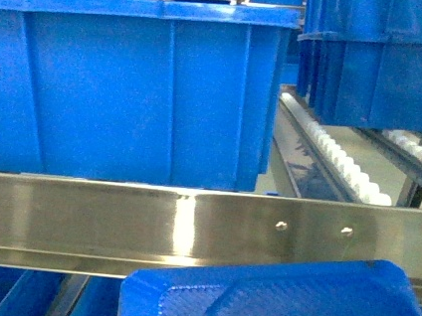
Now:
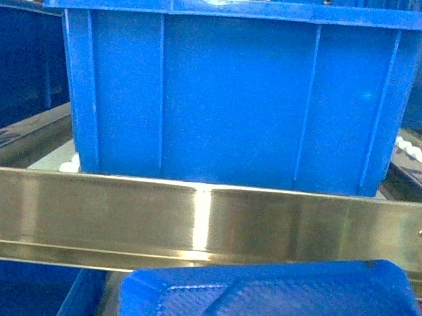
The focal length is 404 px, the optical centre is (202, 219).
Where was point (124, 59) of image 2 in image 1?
out of view
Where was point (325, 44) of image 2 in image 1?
[183, 40]
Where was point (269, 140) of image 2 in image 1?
[141, 136]
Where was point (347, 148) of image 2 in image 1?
[218, 143]
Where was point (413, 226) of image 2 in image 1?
[272, 219]
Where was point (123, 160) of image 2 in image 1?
[5, 156]
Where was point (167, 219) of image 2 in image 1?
[35, 213]
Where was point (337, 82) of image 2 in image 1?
[199, 78]
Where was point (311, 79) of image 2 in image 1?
[171, 74]
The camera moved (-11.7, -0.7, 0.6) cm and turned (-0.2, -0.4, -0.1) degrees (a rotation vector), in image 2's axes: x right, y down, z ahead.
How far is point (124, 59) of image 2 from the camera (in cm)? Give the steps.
In image 1: out of view, so can't triangulate
Depth by eye ≈ 35.4 cm
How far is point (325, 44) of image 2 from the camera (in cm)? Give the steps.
In image 1: (183, 40)
Lens distortion: small
Corrected for the turn = (183, 40) rotated by (0.2, 0.4, 0.1) degrees = (186, 38)
Parallax in x = 186 − 325 = -139 px
Pixels from centre = 186 − 202 = -16 px
Depth = (focal length × move right − pixels from centre × move ahead) / parallax = (404 × (-11.7) − (-16) × 0.6) / (-139) = (-4726.8 − (-9.6)) / (-139) = -4717.2 / (-139) = 33.9 cm
